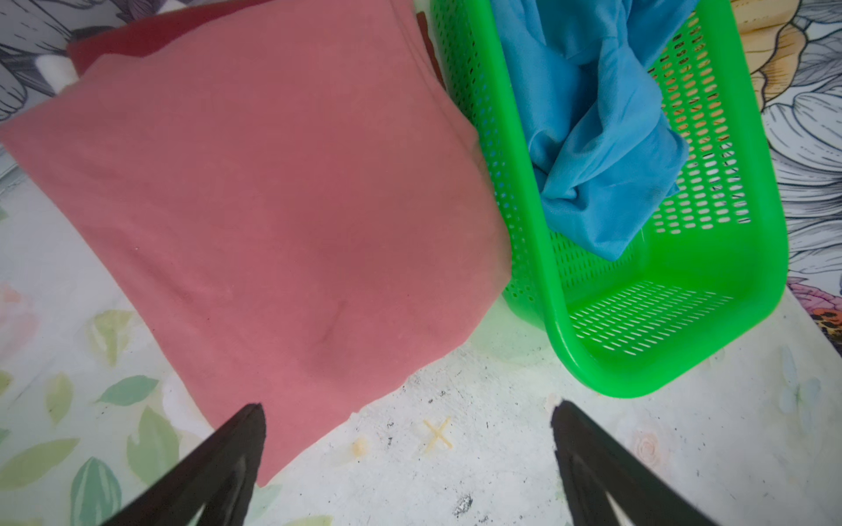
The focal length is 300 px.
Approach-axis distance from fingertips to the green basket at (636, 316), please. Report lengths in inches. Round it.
5 inches.
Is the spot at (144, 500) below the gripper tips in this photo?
Yes.
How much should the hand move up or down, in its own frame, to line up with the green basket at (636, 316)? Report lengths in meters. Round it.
0.07 meters down.
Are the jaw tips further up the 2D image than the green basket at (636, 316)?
No.
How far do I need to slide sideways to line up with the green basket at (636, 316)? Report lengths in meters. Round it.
0.19 meters right.
